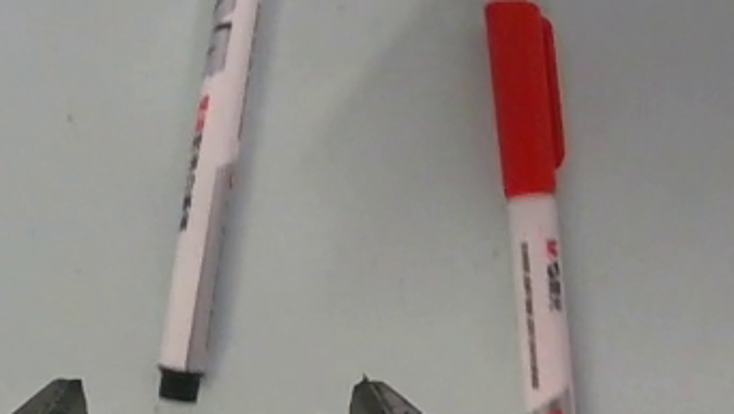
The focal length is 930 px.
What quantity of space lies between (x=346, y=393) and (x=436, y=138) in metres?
0.060

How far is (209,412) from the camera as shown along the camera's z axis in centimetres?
20.2

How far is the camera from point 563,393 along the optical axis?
198mm

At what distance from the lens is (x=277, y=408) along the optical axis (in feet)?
0.667

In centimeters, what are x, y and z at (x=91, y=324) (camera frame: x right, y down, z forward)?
(-6.3, 2.7, 20.3)

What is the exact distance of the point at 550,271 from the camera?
0.200 meters

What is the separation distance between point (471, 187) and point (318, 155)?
0.034 metres

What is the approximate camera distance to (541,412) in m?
0.198

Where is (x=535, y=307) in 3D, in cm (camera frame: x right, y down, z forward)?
(3.4, 2.2, 20.0)

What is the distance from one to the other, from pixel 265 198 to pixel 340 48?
0.124 feet

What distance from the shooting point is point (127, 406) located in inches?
7.94

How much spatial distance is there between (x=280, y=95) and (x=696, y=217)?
0.309 ft

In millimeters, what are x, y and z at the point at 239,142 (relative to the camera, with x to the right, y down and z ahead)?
(-30, -14, 210)

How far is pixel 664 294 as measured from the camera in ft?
0.690

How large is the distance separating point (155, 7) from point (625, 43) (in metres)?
0.105

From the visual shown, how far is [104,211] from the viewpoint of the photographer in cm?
20.6

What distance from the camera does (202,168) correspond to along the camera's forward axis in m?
0.207

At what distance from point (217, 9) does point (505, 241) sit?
0.083 m
